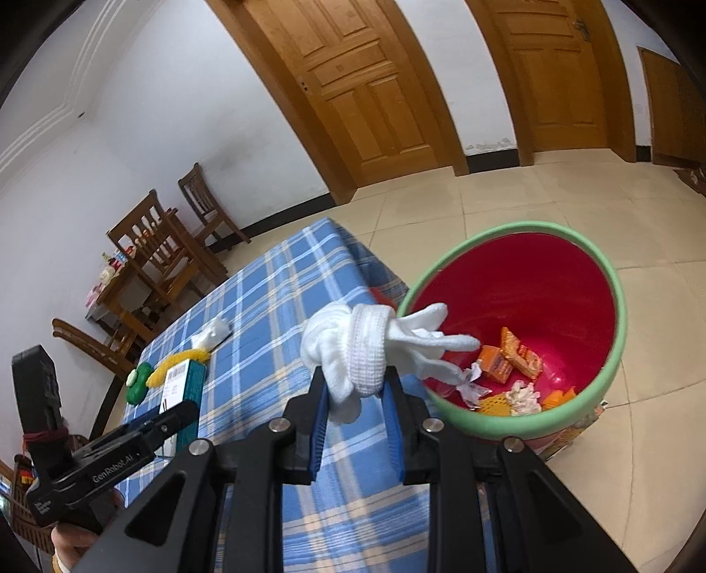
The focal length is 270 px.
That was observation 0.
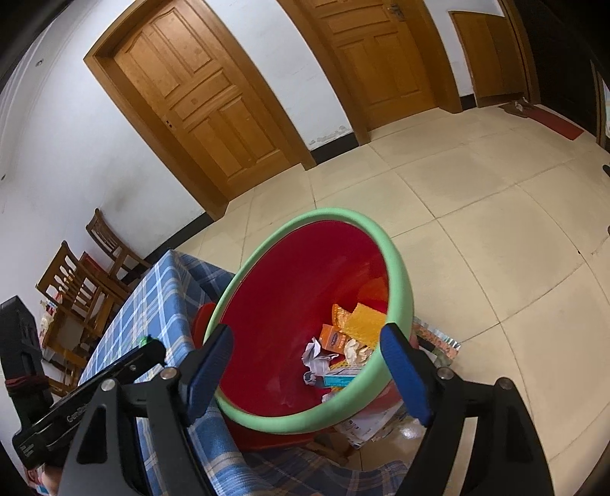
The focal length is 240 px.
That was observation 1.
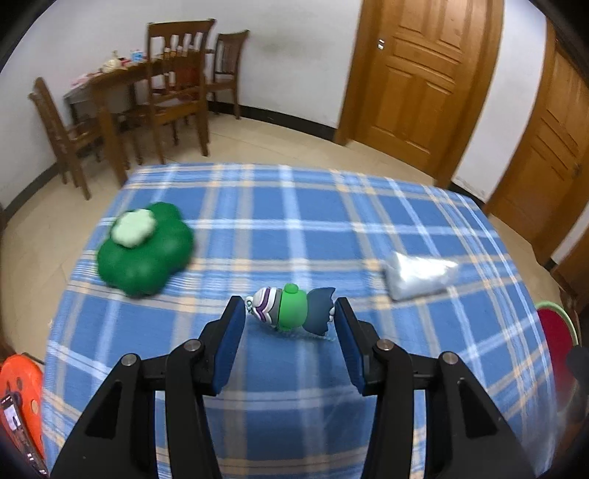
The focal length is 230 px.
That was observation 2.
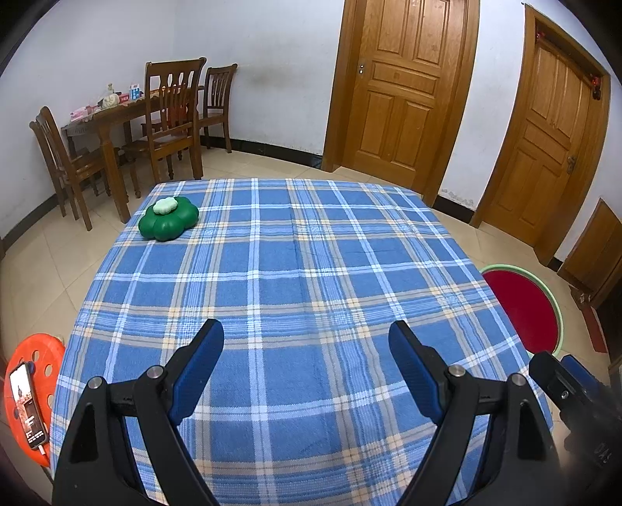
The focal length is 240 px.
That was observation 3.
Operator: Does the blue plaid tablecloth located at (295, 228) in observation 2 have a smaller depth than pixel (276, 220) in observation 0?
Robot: Yes
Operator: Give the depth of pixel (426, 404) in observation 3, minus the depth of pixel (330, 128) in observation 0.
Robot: -157.7 cm
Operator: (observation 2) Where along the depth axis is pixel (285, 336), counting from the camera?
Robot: 14.4 cm
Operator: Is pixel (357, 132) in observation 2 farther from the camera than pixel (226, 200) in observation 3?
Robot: Yes
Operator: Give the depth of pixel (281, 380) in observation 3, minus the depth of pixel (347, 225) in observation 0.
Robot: -148.6 cm
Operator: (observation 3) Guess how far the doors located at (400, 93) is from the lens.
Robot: 145.0 cm
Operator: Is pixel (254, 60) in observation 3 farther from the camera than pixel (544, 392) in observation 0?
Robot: Yes
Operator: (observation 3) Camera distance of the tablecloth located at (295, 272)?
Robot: 27.5 cm
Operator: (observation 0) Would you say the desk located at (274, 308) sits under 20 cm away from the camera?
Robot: No
